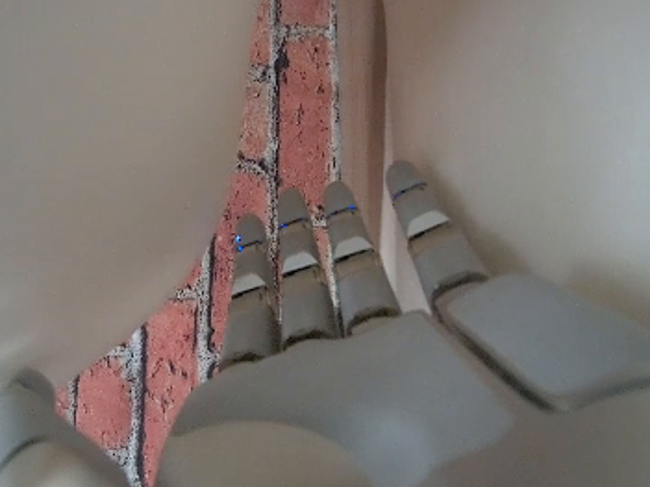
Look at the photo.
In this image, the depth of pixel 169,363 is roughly 408 mm.
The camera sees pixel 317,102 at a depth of 473 mm.
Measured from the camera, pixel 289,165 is 460 mm away.
